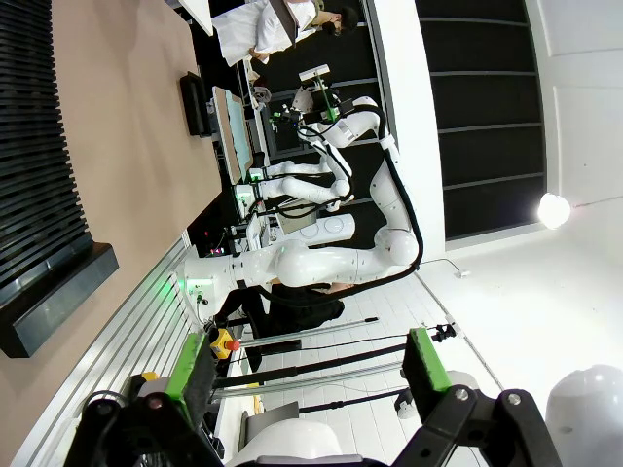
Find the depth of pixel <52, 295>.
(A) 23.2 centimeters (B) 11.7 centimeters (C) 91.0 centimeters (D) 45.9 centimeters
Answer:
(A) 23.2 centimeters
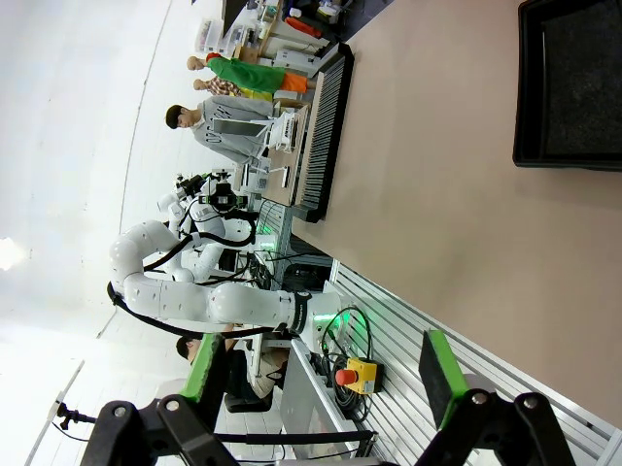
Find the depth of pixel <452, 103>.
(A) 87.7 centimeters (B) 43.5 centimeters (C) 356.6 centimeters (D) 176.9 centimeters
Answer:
(B) 43.5 centimeters
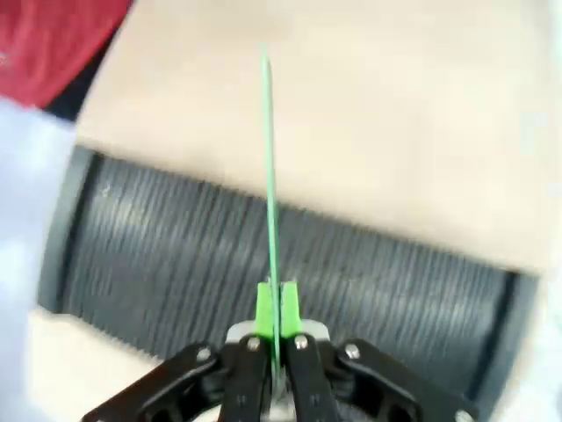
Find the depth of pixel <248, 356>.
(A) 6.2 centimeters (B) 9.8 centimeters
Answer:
(B) 9.8 centimeters
